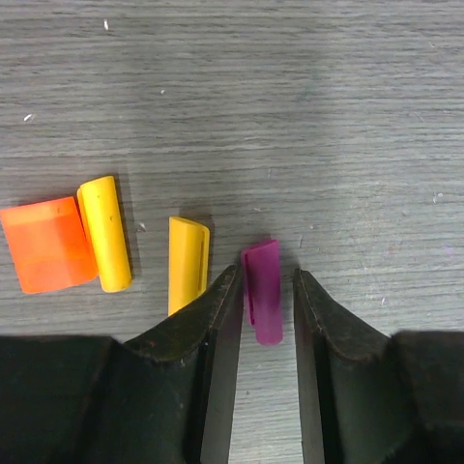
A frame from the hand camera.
(1) open gripper how much for the orange cap?
Solution: Somewhere near 25 mm.
